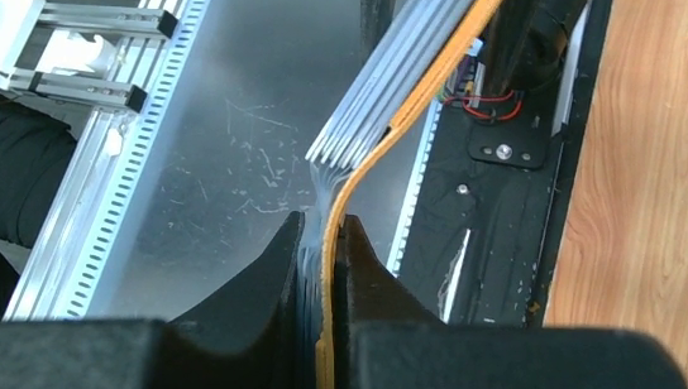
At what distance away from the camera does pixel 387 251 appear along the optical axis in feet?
1.694

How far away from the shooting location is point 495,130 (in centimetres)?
50.4

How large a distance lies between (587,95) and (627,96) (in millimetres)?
33

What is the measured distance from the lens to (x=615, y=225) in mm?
449

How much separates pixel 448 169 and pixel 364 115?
1.378ft

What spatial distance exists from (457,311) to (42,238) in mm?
528

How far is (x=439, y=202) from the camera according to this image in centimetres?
50.8

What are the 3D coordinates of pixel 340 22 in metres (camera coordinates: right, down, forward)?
(-0.003, -0.199, 0.615)

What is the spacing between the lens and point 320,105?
0.590 meters

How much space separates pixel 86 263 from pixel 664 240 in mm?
605

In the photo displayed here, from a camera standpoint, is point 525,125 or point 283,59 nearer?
point 525,125

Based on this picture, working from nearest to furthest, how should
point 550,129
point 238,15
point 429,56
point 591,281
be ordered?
1. point 429,56
2. point 591,281
3. point 550,129
4. point 238,15

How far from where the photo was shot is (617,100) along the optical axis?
47.6 cm

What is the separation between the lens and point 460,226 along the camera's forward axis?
0.495 metres

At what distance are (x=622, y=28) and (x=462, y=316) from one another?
304 mm

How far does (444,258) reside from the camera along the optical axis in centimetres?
49.3

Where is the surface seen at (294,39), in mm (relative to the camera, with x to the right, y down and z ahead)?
(-59, -184, 633)

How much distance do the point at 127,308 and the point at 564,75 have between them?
0.518 m

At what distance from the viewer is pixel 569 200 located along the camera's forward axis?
47.0 centimetres

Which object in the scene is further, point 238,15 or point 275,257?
point 238,15

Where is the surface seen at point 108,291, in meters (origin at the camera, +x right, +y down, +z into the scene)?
(-0.269, 0.109, 0.631)

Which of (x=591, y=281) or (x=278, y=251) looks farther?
(x=591, y=281)

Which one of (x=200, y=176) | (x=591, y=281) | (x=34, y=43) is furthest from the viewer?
(x=34, y=43)
